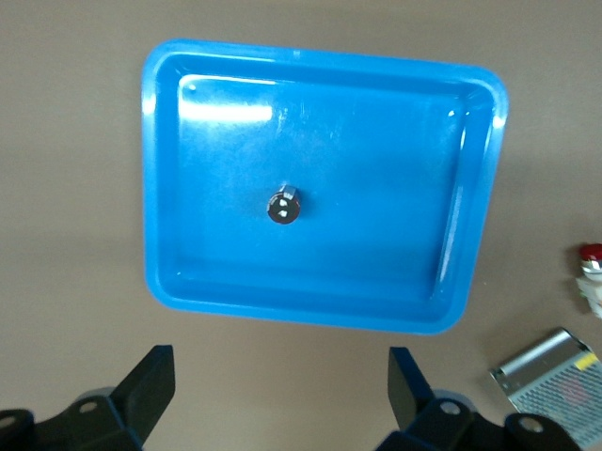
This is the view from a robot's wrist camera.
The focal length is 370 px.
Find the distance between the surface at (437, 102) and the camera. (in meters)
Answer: Roughly 0.355m.
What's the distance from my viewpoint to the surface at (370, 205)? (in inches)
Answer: Roughly 15.0in.
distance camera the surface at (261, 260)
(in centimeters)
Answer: Roughly 40.0cm.
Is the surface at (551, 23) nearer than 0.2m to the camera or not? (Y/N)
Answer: N.
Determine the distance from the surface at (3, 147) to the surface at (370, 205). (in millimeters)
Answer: Roughly 385mm.
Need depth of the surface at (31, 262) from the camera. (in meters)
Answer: Roughly 0.405m.
